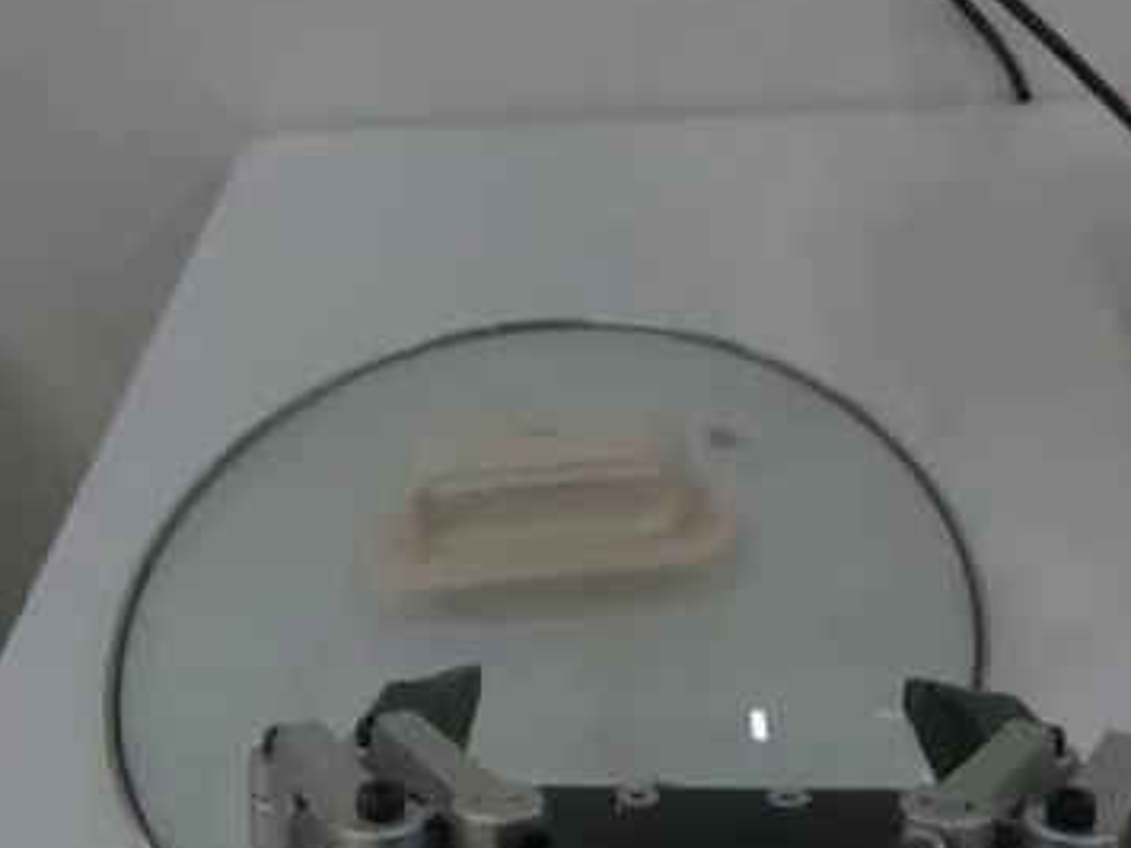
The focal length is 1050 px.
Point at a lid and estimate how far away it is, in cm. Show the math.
Location: (587, 508)
Opposite edges: (109, 710), (938, 492)
Apparent span = sqrt((938 - 109)**2 + (710 - 492)**2) = 857 px
Physical span ~ 27.0 cm
Depth = focal length * physical span / apparent span = 1050 * 27.0 / 857 = 33.1 cm
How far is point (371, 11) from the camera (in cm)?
52.7
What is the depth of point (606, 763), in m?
0.29
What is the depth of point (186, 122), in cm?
55.0
